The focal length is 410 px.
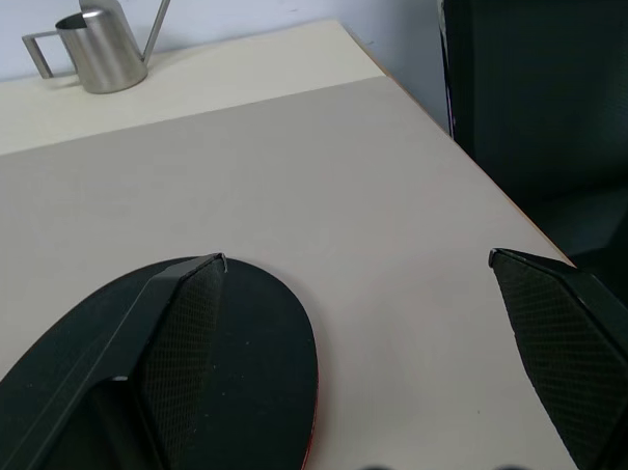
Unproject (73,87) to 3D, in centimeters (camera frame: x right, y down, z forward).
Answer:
(-34.4, -21.1, 57.7)

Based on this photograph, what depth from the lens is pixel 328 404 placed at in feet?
0.706

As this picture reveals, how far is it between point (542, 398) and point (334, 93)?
452 mm

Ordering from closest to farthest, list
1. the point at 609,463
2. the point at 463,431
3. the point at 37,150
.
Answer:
the point at 609,463 → the point at 463,431 → the point at 37,150

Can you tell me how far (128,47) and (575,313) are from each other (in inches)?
23.58

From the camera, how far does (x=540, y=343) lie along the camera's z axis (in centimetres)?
8.3

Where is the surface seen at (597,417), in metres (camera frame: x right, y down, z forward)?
(0.046, 0.030, 0.066)

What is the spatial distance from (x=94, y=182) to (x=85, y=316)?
0.178 metres

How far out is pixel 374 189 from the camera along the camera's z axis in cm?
34.4

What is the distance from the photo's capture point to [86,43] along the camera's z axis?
1.658 ft

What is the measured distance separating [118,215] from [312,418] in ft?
0.824

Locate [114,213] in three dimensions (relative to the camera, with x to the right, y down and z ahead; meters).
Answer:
(-0.172, -0.019, 0.352)

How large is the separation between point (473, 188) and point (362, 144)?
0.116 m

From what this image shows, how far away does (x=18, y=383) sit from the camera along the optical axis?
0.235 metres

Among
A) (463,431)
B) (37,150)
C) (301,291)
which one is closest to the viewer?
(463,431)

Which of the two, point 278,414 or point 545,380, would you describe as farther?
point 278,414

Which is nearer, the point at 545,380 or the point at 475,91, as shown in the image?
the point at 545,380

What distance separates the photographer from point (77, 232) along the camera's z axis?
338 mm

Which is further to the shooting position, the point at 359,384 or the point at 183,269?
the point at 359,384

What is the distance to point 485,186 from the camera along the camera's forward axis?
33.4cm

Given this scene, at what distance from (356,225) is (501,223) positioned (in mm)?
107

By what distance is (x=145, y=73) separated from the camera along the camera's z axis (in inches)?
22.20

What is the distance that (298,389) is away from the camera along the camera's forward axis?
0.207m
